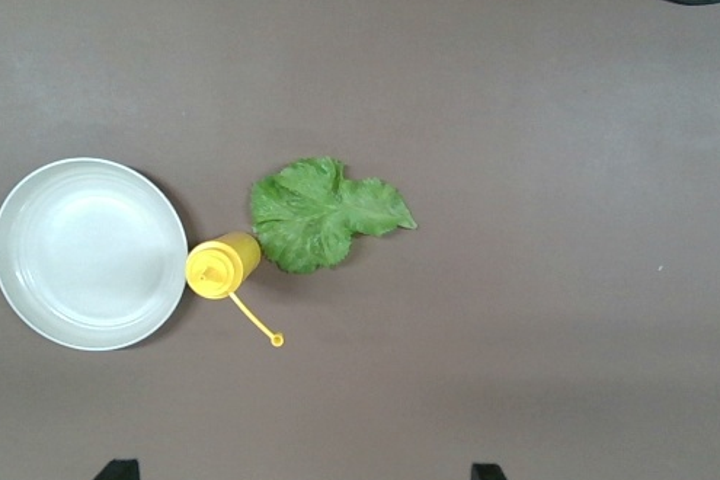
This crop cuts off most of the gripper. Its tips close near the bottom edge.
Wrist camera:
> Nearest to the fingers out of the yellow squeeze bottle at pixel (220, 262) and the leaf at pixel (307, 210)?
Closer one's the yellow squeeze bottle.
